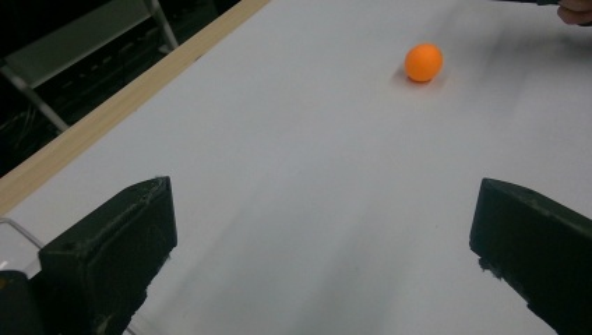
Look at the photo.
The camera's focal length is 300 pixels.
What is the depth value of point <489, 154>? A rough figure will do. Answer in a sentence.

Measured from the camera, point <489, 154> is 282 millimetres away.

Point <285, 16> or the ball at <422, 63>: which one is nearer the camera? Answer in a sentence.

Of point <285, 16> and the ball at <422, 63>, the lower depth value goes to the ball at <422, 63>.

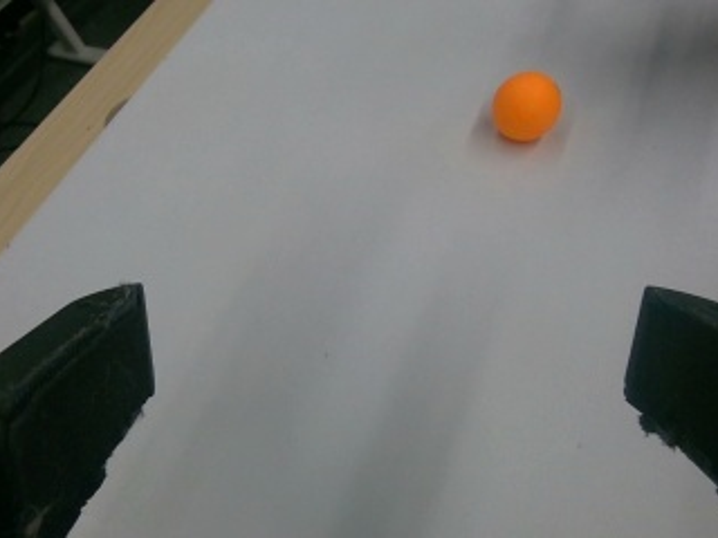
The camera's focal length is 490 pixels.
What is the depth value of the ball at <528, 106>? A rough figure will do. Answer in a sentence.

Measured from the camera, the ball at <528, 106> is 285 millimetres away.

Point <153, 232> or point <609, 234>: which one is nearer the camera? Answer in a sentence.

Of point <153, 232> and point <609, 234>, the lower depth value goes to point <609, 234>.

